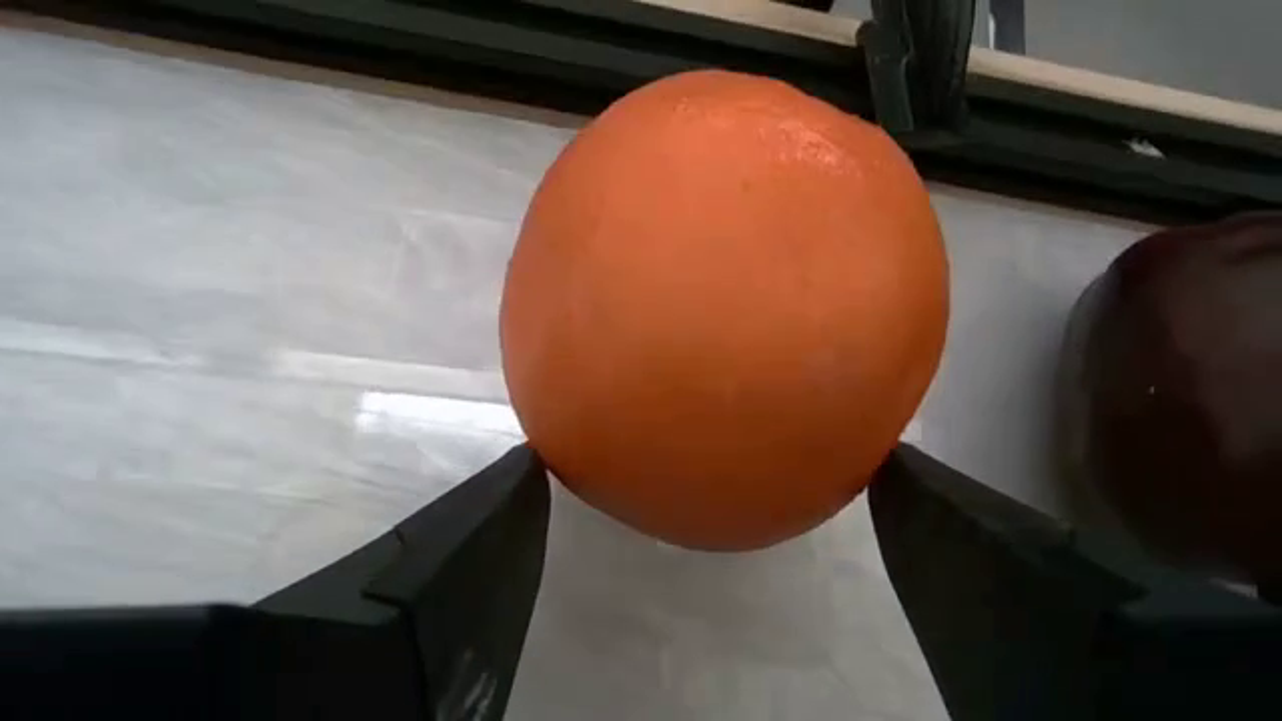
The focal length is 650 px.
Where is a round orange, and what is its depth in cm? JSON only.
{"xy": [726, 303], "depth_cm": 7.9}
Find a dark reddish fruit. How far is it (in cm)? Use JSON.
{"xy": [1182, 401], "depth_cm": 12.2}
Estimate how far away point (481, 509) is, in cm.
8.0
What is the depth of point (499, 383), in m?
0.146
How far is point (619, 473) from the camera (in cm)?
8.7
